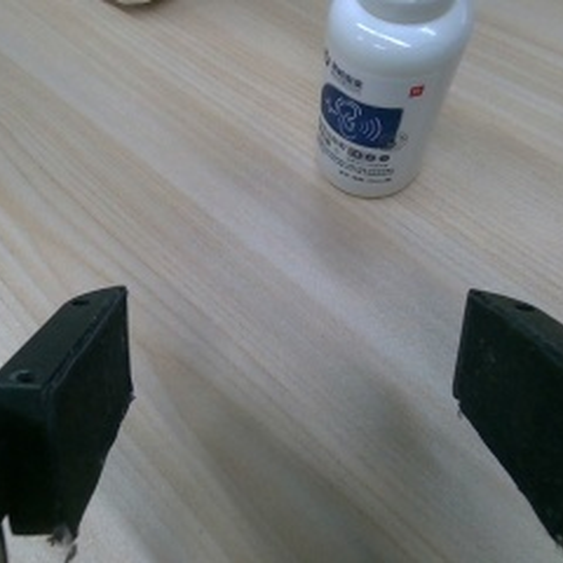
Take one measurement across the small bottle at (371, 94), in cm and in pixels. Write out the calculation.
Actual size ~ 2.7 cm
Edges: (322, 90), (442, 101)
Size in pixels = sqrt((442 - 322)**2 + (101 - 90)**2) = 121 px
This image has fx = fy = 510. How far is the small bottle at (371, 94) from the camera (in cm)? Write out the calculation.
Distance = focal length * actual size / size in pixels = 510 * 2.7 / 121 = 11.4 cm
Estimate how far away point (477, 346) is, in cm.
8.9
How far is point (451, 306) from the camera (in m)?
0.131
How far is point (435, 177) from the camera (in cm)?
14.8
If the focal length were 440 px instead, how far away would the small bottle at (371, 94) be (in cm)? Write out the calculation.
Distance = focal length * actual size / size in pixels = 440 * 2.7 / 121 = 9.8 cm
